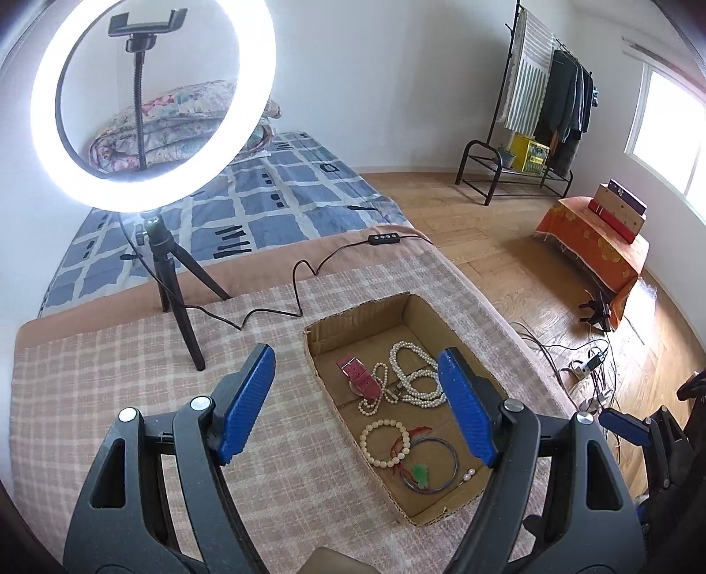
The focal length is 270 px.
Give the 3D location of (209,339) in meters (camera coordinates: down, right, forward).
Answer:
(0.087, -0.208, 0.348)

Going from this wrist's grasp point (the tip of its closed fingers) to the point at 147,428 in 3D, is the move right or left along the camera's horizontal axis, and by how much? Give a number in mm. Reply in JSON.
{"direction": "left", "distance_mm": 65}

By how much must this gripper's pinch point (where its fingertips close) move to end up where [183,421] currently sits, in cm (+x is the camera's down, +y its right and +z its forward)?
(0.7, -5.0, -7.0)

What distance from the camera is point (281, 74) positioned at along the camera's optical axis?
108.6 centimetres

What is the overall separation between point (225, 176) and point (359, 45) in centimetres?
109.8

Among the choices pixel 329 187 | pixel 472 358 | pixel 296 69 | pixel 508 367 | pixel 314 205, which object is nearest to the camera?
pixel 472 358

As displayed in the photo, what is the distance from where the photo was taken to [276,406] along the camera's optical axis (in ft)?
0.964

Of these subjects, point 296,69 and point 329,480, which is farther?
point 296,69

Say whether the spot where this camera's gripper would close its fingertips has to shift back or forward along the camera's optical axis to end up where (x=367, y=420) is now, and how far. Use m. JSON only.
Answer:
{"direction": "forward", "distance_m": 0.161}

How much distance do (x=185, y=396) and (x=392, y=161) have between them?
182.3cm

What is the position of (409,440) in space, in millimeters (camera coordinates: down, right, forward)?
(183, 63, 267)

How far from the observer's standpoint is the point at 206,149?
20.3cm

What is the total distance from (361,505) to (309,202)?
67.1 cm

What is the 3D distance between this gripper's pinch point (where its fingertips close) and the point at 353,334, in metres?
0.238

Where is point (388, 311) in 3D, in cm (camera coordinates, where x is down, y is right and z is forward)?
(4.6, 4.9, 37.8)

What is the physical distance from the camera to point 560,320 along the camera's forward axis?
0.915m

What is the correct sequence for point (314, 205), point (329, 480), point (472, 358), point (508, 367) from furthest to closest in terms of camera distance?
point (314, 205), point (508, 367), point (472, 358), point (329, 480)

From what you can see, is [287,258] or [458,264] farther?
[458,264]

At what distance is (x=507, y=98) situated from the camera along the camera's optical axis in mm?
1259

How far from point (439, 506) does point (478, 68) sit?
90.91 inches

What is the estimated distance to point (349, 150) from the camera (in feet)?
5.159

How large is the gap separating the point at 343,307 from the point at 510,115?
1.789 metres

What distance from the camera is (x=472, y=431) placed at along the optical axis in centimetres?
7.2

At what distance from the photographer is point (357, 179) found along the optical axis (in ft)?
2.816

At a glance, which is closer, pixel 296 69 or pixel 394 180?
pixel 296 69

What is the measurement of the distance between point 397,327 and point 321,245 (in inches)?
9.08

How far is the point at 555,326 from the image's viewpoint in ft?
2.900
